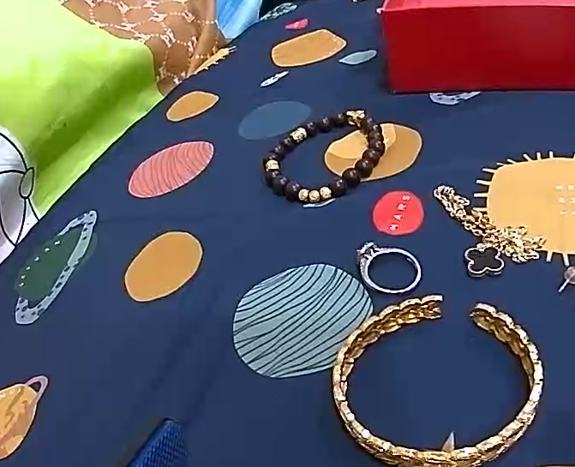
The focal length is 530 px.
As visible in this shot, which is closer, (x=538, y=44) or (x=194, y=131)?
(x=538, y=44)

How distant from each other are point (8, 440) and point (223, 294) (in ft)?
0.329

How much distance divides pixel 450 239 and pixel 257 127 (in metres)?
0.143

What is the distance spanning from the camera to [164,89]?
1.274 ft

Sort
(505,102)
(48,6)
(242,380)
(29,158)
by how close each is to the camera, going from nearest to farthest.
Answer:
(242,380) → (505,102) → (29,158) → (48,6)

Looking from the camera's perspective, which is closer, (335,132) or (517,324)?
(517,324)

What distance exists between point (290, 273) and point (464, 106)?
0.433ft

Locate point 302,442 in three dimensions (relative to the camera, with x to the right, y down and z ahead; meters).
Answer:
(0.002, 0.058, 0.139)

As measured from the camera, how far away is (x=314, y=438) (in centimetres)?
13.9

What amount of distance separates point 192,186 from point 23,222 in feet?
0.394

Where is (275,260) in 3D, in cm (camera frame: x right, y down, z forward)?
(-0.5, 1.0, 20.0)

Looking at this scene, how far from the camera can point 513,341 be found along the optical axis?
142 mm

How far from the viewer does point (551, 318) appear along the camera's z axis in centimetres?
14.7

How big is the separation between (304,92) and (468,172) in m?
0.133

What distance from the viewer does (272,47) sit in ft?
1.288

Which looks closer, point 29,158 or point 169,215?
point 169,215

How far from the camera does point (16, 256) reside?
0.258m

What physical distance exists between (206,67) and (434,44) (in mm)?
202

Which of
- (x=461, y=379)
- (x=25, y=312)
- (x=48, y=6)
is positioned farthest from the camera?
(x=48, y=6)

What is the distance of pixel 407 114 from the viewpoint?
25.9cm

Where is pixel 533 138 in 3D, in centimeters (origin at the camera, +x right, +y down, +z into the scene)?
(11.0, -4.5, 21.9)

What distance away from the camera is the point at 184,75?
0.407 metres

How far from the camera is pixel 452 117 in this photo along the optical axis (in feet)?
0.809
